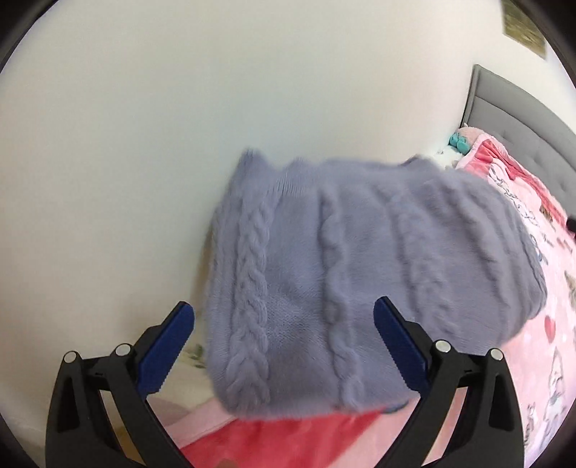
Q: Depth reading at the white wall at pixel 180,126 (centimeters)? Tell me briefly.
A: 18 cm from the camera.
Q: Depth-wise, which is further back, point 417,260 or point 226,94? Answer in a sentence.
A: Point 226,94 is more distant.
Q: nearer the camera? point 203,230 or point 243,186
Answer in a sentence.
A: Point 243,186 is closer to the camera.
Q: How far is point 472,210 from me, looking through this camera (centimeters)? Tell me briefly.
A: About 17 cm.
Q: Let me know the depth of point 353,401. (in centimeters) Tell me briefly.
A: Maybe 12 cm.
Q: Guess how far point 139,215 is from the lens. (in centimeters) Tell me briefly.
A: 20 cm, roughly.
